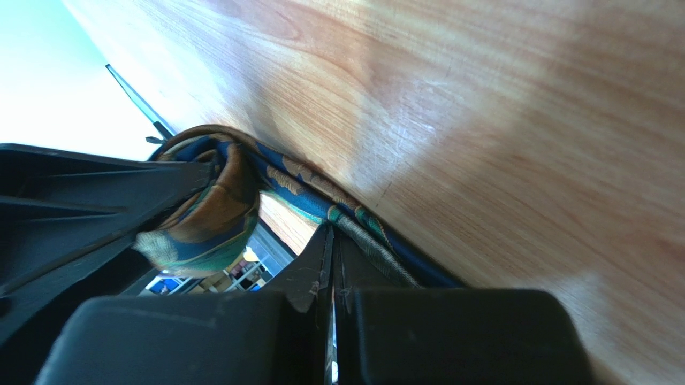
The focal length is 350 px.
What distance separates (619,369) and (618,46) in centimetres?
7.0

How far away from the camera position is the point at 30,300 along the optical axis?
0.114 meters

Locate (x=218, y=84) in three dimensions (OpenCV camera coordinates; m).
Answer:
(-0.056, -0.051, 0.163)

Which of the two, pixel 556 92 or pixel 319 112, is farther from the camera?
pixel 319 112

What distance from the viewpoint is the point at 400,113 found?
0.238 feet

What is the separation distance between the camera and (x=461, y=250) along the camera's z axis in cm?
9.0

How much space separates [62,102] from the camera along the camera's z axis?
648mm

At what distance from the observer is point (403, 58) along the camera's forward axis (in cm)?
6.2

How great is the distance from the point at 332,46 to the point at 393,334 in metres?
0.063

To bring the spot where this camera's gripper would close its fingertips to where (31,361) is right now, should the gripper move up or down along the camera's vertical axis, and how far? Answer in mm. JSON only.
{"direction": "down", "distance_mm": 48}

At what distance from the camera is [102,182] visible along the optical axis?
0.462 ft

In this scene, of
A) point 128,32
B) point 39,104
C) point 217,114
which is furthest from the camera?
point 39,104

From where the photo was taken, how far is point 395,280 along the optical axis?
11.4cm

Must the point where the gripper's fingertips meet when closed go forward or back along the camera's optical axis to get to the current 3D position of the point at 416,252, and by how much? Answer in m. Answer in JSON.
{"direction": "back", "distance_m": 0.038}

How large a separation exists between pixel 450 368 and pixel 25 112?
843mm

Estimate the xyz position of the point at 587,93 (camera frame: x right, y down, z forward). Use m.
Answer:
(0.031, -0.012, 0.042)

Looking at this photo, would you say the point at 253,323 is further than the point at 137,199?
No

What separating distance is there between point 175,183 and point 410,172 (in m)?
0.102

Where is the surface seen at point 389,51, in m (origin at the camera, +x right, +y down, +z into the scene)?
(0.009, -0.026, 0.063)

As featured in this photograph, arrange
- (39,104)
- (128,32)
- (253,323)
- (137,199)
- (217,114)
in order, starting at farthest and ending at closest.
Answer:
1. (39,104)
2. (128,32)
3. (217,114)
4. (137,199)
5. (253,323)

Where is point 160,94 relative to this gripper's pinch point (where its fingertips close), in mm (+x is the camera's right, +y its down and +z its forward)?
(-182, -116, 202)

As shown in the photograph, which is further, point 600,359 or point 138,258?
point 138,258

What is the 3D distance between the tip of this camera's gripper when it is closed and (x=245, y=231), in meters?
0.040

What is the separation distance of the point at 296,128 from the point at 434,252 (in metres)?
0.063

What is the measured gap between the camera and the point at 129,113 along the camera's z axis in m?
0.724

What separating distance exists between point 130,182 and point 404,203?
0.373ft

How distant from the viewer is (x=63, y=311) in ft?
0.454
